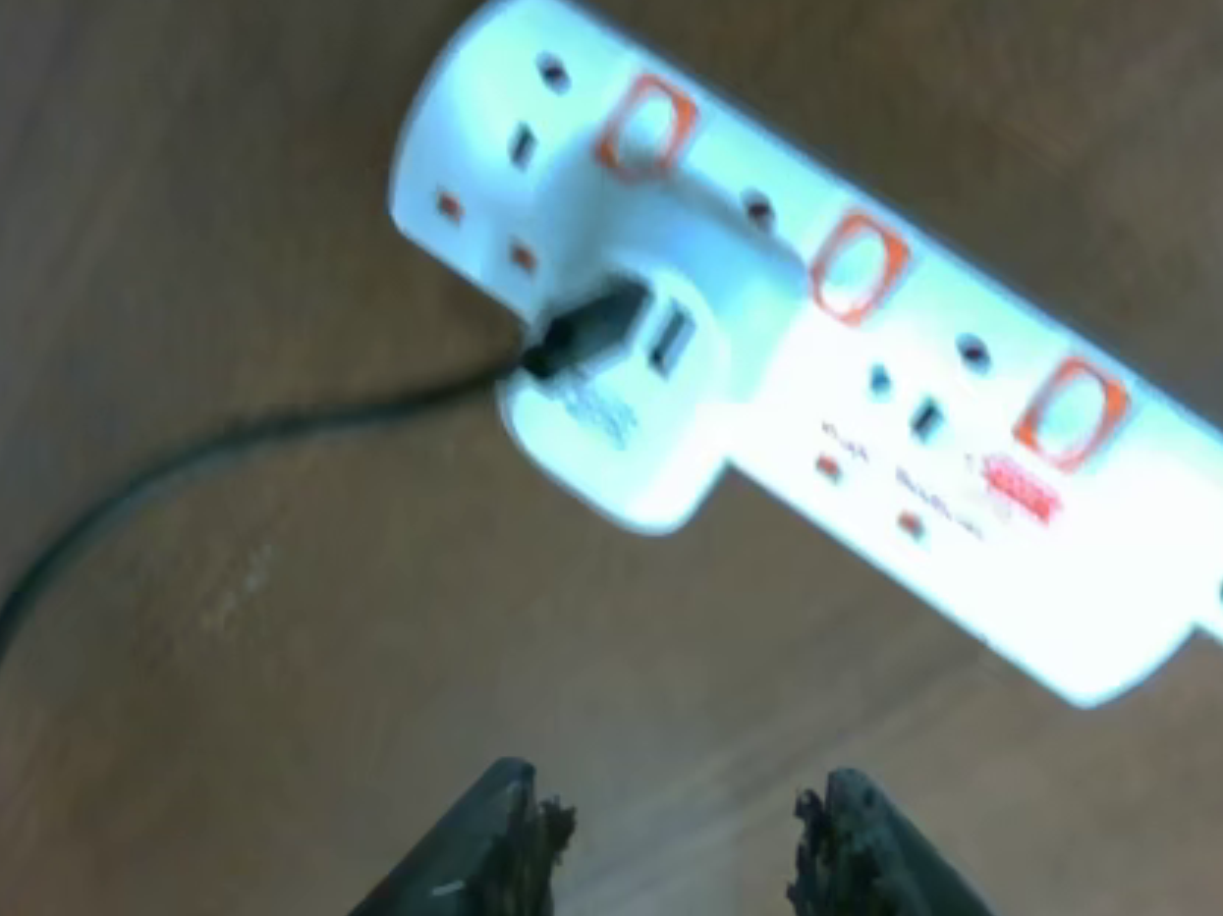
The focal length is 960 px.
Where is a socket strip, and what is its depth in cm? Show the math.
Location: (968, 443)
Edge pixels: (735, 464), (903, 219)
Apparent size = √((903 - 735)² + (464 - 219)²) = 297 px
True size ≈ 6.6 cm
Distance from the camera = focal length × true size / apparent size = 960 × 6.6 / 297 = 21.3 cm
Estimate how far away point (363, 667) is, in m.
0.328
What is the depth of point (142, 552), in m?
0.349
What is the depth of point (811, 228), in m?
0.204
